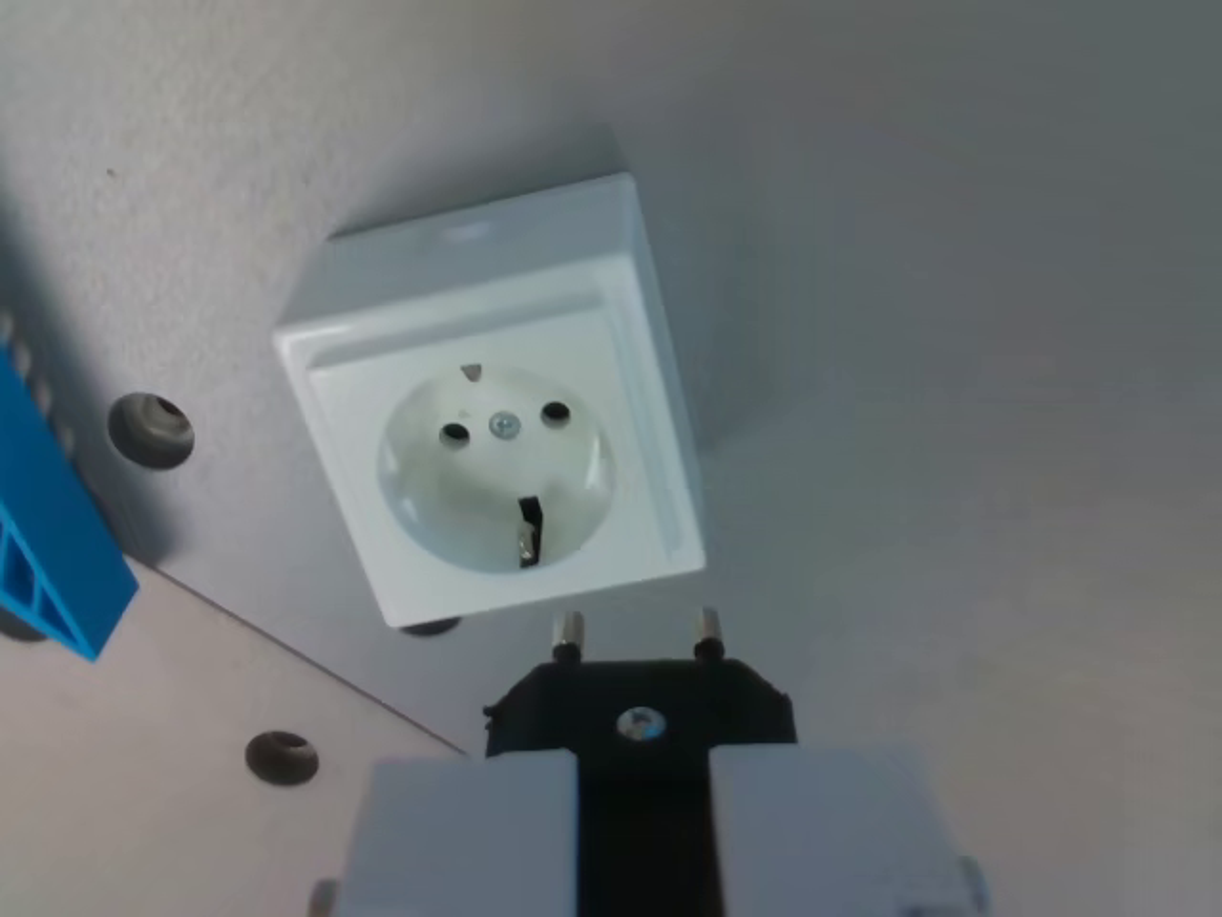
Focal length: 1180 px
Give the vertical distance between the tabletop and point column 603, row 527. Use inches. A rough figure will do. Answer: About 2 inches
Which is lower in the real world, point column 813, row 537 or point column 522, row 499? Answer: Point column 813, row 537
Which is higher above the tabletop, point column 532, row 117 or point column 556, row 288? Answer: Point column 556, row 288
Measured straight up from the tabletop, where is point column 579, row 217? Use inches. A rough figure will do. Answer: About 1 inch
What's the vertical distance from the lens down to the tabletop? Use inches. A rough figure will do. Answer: About 9 inches
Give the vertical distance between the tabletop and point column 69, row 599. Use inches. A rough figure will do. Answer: About 1 inch
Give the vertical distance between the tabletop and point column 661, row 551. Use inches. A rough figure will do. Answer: About 2 inches
